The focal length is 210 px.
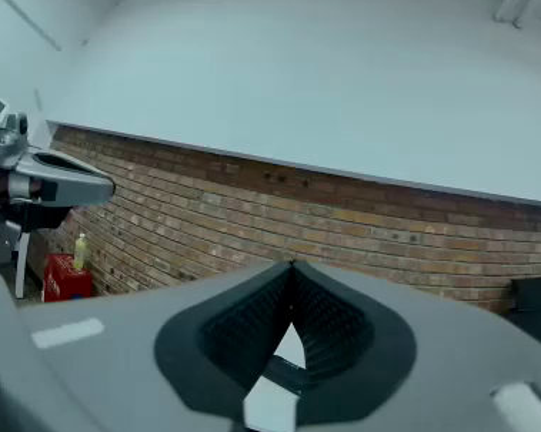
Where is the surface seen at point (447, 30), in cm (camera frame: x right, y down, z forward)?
(104.3, -102.7, 70.3)

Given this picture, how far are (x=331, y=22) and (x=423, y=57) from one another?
56.6 centimetres

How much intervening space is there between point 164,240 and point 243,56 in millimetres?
1102

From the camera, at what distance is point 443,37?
71.3 cm

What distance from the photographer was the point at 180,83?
1062mm

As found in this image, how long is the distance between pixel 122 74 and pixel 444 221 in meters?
2.224

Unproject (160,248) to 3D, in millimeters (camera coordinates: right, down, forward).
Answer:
(-593, 195, 1159)

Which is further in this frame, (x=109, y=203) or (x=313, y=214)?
(x=109, y=203)

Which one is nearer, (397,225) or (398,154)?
(398,154)

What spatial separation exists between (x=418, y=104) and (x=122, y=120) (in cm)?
169.4

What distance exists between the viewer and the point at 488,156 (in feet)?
2.184

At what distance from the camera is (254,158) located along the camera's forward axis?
3.131 ft

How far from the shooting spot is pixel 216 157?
1127 mm

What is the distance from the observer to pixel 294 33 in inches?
36.17

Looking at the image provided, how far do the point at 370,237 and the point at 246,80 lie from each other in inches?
38.64

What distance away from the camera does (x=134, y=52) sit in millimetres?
1220

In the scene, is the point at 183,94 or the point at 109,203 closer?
the point at 183,94

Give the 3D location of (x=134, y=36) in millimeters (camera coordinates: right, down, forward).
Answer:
(-1200, -1392, 1255)

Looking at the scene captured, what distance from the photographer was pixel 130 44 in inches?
49.28

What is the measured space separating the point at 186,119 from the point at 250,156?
0.432 meters

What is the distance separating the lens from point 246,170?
108.0 centimetres
